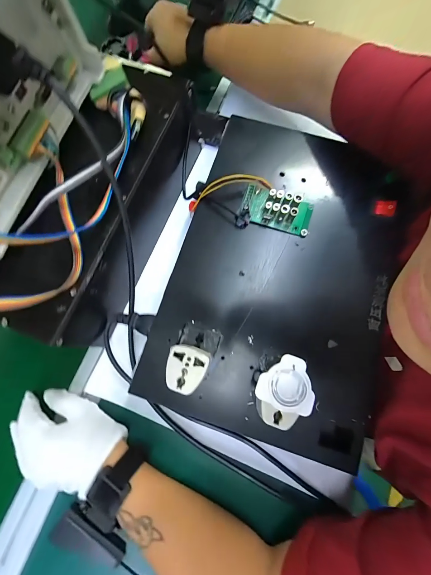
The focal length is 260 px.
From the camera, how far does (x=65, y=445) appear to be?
9.91 inches

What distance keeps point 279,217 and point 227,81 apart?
9.96 inches

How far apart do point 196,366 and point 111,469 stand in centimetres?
13.7

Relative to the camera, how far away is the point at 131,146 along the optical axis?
0.247 metres

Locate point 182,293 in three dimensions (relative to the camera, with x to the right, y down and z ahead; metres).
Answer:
(-0.074, 0.014, 0.587)

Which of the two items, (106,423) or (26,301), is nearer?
(26,301)

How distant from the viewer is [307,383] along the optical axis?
0.216 m

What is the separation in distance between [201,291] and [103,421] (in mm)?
350

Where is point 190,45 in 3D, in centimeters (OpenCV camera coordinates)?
(-3.2, -31.7, 34.0)

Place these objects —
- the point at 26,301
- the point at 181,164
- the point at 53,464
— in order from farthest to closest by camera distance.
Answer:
the point at 181,164, the point at 53,464, the point at 26,301

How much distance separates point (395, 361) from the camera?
0.257 metres

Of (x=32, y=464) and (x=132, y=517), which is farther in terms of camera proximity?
(x=32, y=464)

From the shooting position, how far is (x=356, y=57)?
9.93 inches

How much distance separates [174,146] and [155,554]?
0.413 m

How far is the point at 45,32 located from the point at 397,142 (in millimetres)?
335

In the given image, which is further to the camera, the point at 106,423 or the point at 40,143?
the point at 106,423

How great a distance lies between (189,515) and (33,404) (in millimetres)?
197

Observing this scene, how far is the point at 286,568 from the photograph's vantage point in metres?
0.218

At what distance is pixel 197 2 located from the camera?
0.308 metres

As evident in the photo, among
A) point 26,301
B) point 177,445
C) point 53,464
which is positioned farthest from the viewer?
point 177,445

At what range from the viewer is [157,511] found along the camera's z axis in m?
0.240

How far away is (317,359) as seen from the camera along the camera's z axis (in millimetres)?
384

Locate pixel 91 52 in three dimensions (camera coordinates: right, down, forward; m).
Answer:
(-0.117, -0.222, 0.244)
